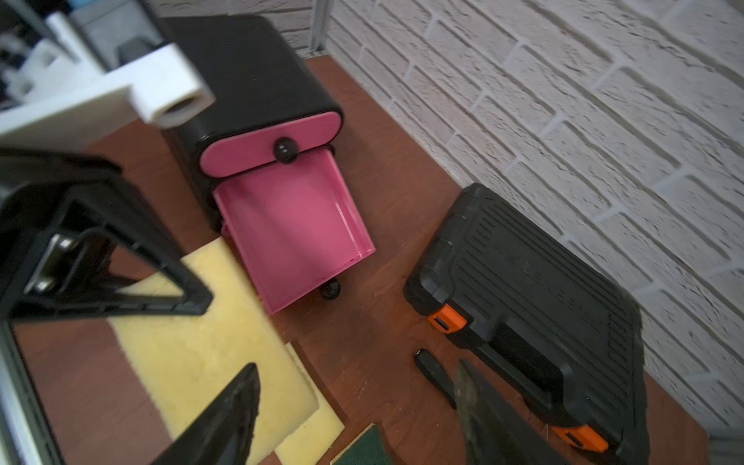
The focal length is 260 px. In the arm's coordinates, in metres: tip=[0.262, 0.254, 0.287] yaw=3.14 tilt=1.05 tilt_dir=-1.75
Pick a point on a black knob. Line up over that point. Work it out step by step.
Black knob: pixel (285, 146)
Where the gripper would land: (292, 396)
Gap right in the image ≈ -0.053 m
Gap up in the image ≈ 0.228 m
Image right, in the arm's axes = (cos(yaw), sin(yaw)) = (cos(3.14), sin(3.14)) = (-1.000, 0.002)
Image up, in the arm's axes = (-sin(yaw), cos(yaw)) = (-0.002, -1.000)
Move = gap right × image right + gap up × image up = -0.053 × (-1.000, 0.002) + 0.228 × (-0.002, -1.000) = (0.053, -0.228) m
New position = tip + move = (0.262, 0.254) + (0.053, -0.228) = (0.315, 0.026) m
Length of the move = √(0.053² + (-0.228)²) = 0.234 m
Already lined up (within 0.02 m)? 0.234 ≥ 0.02, so no
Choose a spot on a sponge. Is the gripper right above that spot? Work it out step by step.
Sponge: pixel (187, 354)
Where the gripper would land: (292, 396)
Gap right in the image ≈ -0.073 m
Gap up in the image ≈ 0.012 m
Image right, in the arm's axes = (cos(yaw), sin(yaw)) = (cos(3.14), sin(3.14)) = (-1.000, 0.002)
Image up, in the arm's axes = (-sin(yaw), cos(yaw)) = (-0.002, -1.000)
Move = gap right × image right + gap up × image up = -0.073 × (-1.000, 0.002) + 0.012 × (-0.002, -1.000) = (0.073, -0.012) m
New position = tip + move = (0.262, 0.254) + (0.073, -0.012) = (0.335, 0.242) m
Length of the move = √(0.073² + (-0.012)²) = 0.074 m
Lined up (within 0.02 m)? 0.074 ≥ 0.02, so no
